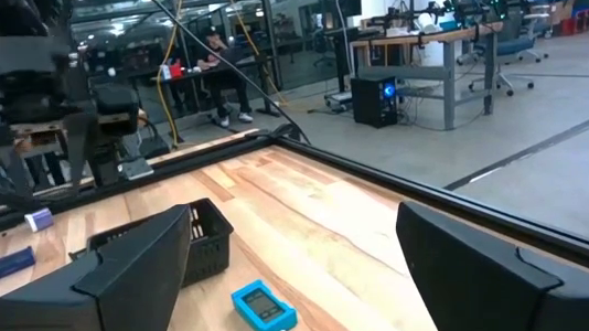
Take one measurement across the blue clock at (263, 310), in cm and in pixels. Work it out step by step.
Real span ≈ 3.6 cm
Edge pixels: (248, 324), (277, 298)
Span in pixels = √((277 - 248)² + (324 - 298)²) = 39 px
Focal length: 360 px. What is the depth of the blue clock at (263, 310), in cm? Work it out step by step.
Depth = focal length · real span / span in pixels = 360 · 3.6 / 39 = 33.2 cm
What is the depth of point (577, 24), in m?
5.306
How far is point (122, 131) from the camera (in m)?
0.383
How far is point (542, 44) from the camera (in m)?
5.379
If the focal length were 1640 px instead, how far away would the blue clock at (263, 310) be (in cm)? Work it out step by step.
Depth = focal length · real span / span in pixels = 1640 · 3.6 / 39 = 151.4 cm
